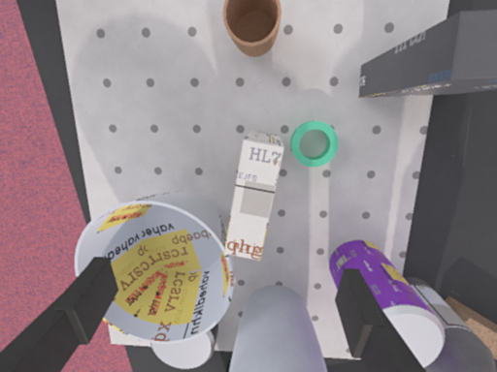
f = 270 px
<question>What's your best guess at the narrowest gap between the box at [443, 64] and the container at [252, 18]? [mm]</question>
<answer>89</answer>
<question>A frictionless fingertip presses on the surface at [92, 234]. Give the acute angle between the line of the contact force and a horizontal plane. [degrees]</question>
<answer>7</answer>
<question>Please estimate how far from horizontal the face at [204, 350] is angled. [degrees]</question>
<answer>1</answer>
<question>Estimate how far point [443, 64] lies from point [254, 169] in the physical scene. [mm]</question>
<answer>123</answer>
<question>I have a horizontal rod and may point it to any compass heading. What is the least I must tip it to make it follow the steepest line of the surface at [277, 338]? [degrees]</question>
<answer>88</answer>
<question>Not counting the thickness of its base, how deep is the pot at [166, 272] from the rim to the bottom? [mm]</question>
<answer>90</answer>
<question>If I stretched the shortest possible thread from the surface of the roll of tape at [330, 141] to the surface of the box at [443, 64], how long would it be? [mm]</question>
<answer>42</answer>
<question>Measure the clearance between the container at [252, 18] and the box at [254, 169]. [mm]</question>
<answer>73</answer>
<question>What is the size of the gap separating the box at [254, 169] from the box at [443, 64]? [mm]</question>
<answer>92</answer>
